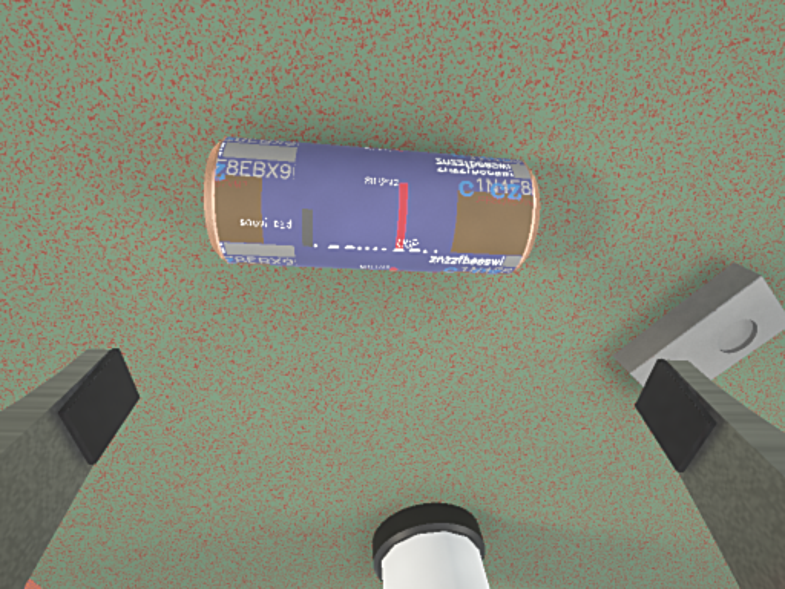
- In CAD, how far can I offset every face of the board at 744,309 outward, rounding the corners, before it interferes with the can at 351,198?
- 12.2 cm
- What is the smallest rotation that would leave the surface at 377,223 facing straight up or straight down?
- 5 deg
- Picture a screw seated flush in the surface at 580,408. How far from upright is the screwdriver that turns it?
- 0 deg
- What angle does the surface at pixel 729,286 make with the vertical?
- 0 deg
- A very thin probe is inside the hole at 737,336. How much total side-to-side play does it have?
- 2.4 cm
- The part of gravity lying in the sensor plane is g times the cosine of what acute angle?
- 62 deg
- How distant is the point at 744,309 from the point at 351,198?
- 24.1 cm
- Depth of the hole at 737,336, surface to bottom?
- 0.3 cm
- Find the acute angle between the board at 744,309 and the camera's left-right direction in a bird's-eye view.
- 46 deg
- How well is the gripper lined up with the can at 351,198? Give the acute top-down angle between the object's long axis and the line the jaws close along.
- 3 deg
